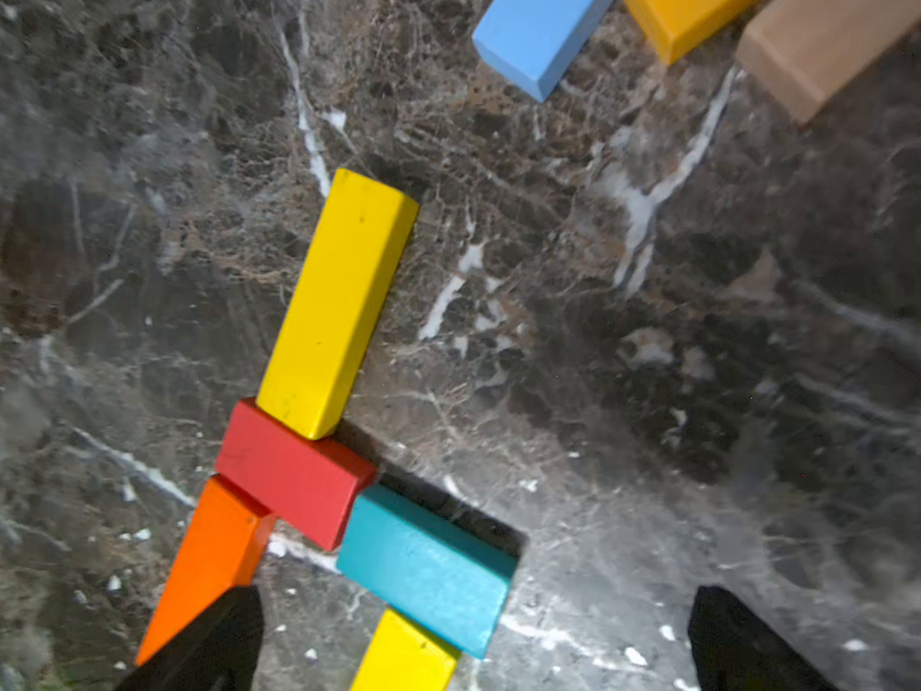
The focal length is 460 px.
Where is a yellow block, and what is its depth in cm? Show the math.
Location: (366, 221)
Edges: (288, 427), (380, 184)
Apparent size = √((380 - 288)² + (427 - 184)²) = 260 px
Physical size ≈ 9.0 cm
Distance = focal length × physical size / apparent size = 460 × 9.0 / 260 = 15.9 cm
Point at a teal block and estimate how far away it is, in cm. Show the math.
Location: (434, 571)
Edges: (346, 526), (501, 611)
Apparent size = √((501 - 346)² + (611 - 526)²) = 177 px
Physical size ≈ 5.9 cm
Distance = focal length × physical size / apparent size = 460 × 5.9 / 177 = 15.3 cm
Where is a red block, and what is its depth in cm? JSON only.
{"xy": [302, 477], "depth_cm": 17.1}
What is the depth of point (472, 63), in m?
0.17
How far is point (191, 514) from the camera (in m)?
0.21
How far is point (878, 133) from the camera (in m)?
0.13
